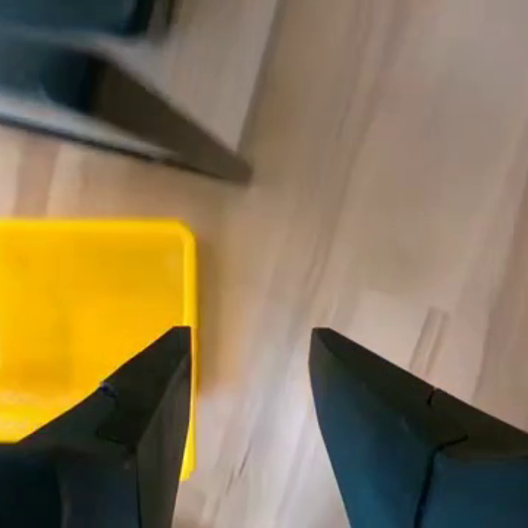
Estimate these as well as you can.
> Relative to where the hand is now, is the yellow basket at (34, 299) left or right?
Left.
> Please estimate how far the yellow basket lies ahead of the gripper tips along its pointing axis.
About 6 in.
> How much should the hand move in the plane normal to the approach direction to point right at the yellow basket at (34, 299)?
Left 4 in, then down 2 in.
